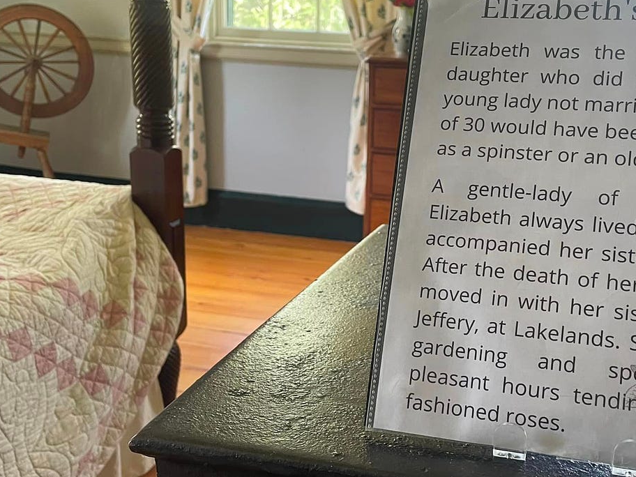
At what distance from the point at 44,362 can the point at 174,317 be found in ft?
1.37

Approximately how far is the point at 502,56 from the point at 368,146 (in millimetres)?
2874

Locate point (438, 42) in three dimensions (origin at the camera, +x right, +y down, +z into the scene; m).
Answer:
(0.07, -0.11, 0.43)

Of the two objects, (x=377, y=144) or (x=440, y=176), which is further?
(x=377, y=144)

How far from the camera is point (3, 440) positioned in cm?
128

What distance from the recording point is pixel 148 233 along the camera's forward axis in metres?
1.78

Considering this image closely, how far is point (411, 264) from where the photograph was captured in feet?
1.38

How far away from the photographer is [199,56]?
388 centimetres

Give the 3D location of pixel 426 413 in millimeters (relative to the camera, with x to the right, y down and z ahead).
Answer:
(57, 92, 418)

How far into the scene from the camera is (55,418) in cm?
141

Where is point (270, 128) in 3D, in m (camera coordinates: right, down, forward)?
(-0.23, -0.54, 3.95)

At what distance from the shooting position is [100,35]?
4117 mm

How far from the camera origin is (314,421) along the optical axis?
0.46 meters

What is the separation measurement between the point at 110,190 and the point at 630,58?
1547 millimetres

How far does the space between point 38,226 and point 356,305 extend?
45.7 inches

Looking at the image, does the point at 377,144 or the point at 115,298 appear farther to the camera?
the point at 377,144

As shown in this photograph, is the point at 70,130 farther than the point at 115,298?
Yes

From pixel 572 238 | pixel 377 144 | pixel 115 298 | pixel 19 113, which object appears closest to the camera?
pixel 572 238

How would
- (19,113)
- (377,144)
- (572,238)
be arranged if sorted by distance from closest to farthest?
1. (572,238)
2. (377,144)
3. (19,113)

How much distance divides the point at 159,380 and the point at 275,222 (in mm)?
2145

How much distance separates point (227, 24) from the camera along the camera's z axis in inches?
157

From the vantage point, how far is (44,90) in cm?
397

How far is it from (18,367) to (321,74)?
270cm
